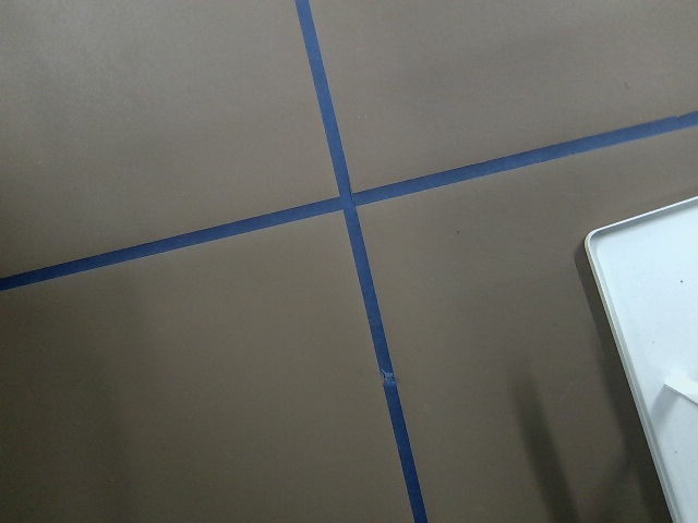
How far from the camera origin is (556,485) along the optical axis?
36.2 cm

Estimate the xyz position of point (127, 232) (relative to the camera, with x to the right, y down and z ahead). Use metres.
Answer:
(-0.170, -0.024, 0.387)

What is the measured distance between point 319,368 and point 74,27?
31.8 cm

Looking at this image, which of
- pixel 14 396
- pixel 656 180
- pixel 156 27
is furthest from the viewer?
pixel 14 396

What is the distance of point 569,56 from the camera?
348 millimetres

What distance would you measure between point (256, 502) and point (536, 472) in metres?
0.208

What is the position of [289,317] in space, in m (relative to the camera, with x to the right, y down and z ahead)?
(-0.045, 0.040, 0.377)

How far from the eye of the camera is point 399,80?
0.361 metres

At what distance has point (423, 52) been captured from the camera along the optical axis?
1.174 feet

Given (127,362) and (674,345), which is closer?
(674,345)

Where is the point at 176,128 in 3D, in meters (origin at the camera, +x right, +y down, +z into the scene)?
(-0.130, -0.102, 0.379)

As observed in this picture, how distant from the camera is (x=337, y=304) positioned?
1.223 feet

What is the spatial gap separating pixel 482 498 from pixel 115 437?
0.283 m

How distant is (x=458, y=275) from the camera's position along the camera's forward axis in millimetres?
363

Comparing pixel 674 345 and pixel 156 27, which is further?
pixel 156 27

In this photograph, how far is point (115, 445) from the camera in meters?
0.395

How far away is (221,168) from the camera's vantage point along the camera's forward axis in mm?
377

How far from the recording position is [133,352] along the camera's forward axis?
390 mm

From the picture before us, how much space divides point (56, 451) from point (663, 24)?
546mm

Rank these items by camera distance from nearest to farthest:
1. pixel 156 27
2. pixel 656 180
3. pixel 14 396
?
pixel 656 180, pixel 156 27, pixel 14 396

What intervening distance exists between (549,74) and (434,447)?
27.6 cm

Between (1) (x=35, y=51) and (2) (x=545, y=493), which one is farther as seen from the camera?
(1) (x=35, y=51)

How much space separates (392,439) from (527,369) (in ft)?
0.361
